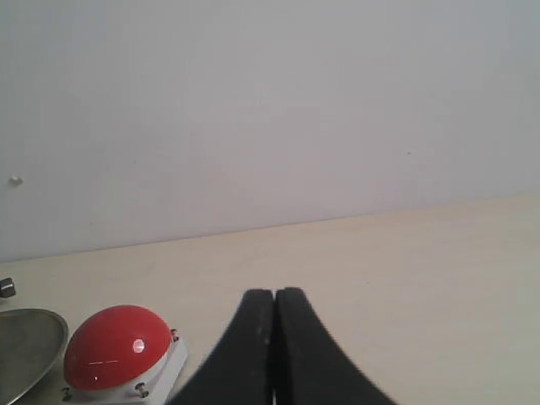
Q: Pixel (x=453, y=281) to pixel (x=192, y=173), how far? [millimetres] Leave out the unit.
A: 359
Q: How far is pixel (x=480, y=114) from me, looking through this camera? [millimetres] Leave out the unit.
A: 625
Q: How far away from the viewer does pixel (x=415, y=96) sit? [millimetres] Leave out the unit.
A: 622
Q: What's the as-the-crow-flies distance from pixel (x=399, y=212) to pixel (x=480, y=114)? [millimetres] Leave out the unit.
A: 162
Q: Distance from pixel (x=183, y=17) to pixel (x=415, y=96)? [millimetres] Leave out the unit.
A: 298
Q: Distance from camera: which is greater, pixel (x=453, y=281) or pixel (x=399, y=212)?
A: pixel (x=399, y=212)
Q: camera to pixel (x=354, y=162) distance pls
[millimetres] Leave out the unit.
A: 665
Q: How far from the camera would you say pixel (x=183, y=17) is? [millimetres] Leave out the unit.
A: 602
